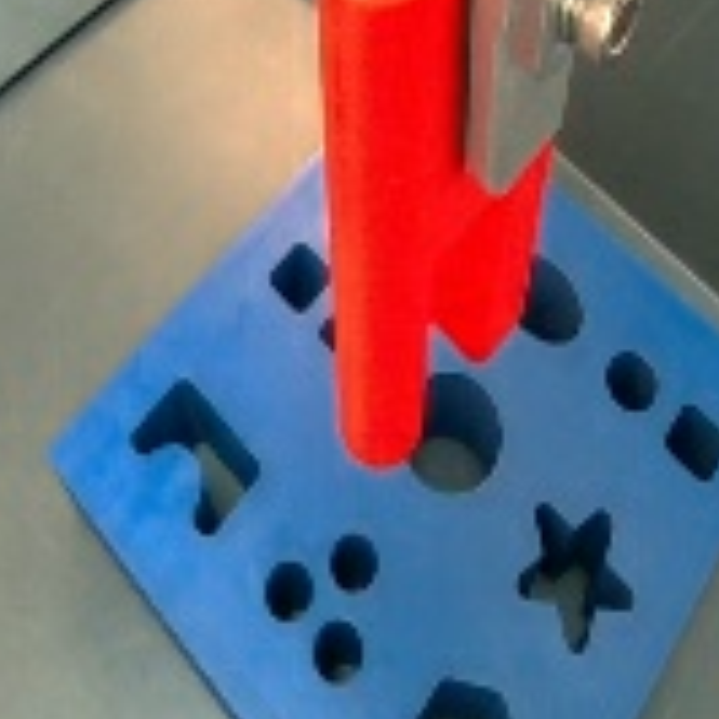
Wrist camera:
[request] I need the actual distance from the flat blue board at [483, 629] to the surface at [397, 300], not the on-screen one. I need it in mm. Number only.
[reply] 200
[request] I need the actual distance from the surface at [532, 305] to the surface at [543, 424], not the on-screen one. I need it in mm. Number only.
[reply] 69
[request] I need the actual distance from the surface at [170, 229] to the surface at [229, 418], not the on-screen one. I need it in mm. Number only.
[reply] 129
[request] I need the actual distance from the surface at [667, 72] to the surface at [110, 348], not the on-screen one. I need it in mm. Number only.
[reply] 300
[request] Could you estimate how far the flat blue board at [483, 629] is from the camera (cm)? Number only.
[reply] 32.8
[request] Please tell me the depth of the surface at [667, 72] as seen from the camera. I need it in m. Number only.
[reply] 0.411
